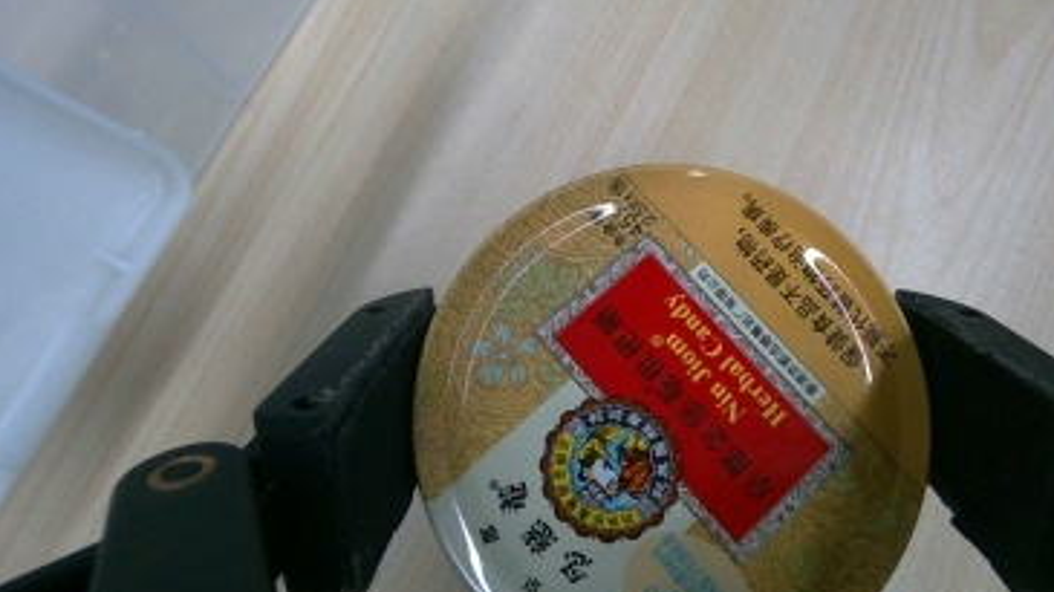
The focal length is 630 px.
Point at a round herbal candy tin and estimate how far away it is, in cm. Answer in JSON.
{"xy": [671, 411], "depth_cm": 7.9}
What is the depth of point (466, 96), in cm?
15.1
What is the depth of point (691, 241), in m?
0.082
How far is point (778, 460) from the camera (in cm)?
7.8
